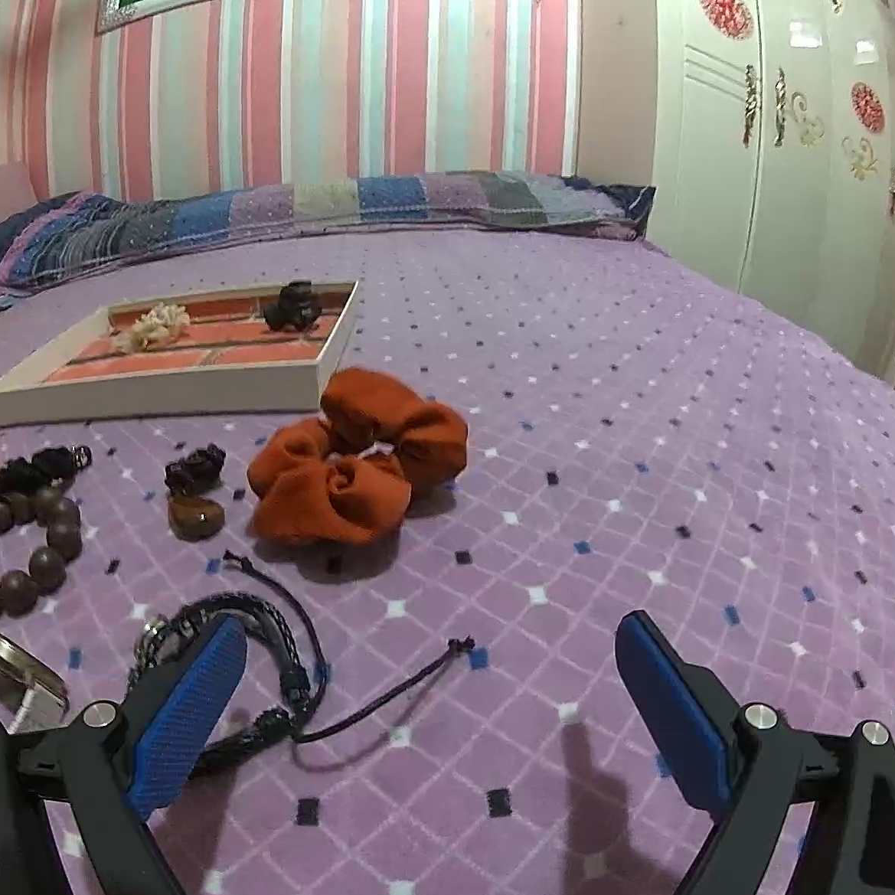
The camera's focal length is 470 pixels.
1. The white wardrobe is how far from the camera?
105.0 centimeters.
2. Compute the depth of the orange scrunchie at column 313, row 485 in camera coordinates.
17.2 centimeters.
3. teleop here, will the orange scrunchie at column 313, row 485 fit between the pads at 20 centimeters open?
Yes.
